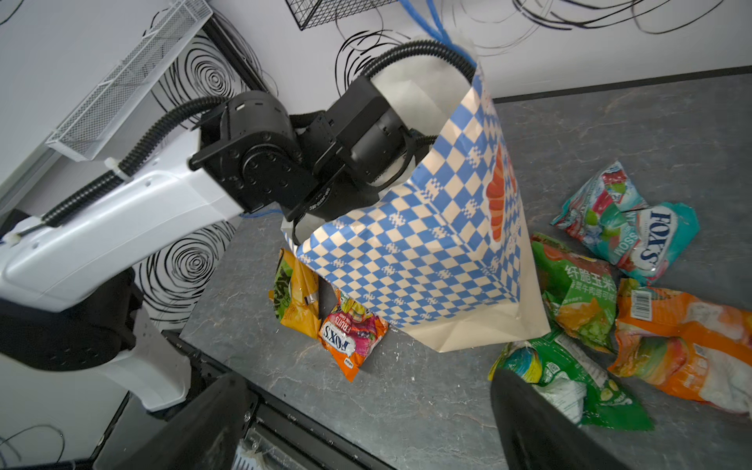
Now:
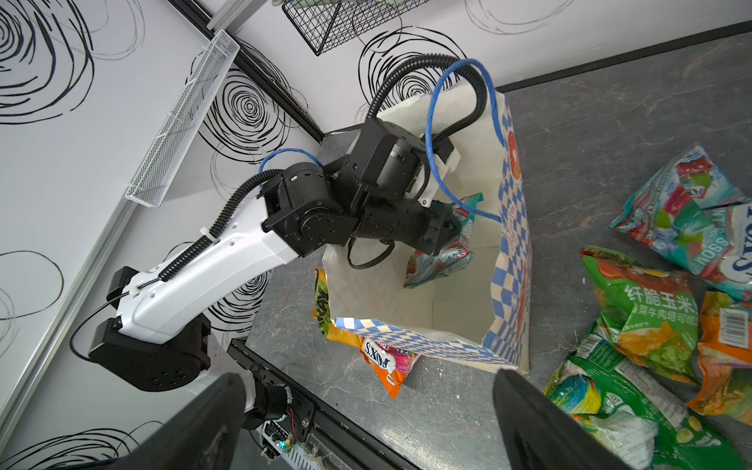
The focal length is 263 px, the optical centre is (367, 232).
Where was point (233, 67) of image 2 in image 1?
[201, 34]
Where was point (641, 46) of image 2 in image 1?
[576, 86]
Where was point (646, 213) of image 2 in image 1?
[579, 213]
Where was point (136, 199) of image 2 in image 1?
[60, 149]
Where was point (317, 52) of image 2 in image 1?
[301, 26]
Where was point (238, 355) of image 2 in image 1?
[169, 348]
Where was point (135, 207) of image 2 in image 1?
[57, 159]
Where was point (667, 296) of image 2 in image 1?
[596, 276]
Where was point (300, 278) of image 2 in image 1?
[254, 265]
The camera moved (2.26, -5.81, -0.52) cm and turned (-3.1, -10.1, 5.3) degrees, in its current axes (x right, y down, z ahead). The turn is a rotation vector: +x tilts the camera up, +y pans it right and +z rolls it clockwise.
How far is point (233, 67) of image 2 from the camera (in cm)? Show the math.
In image 1: (201, 34)
Lens distortion: small, but non-square pixels can throw off triangulation
Depth ≈ 78.7 cm
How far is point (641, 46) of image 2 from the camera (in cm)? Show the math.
In image 1: (576, 86)
Lens distortion: small, but non-square pixels can throw off triangulation
Depth ≈ 47.4 cm
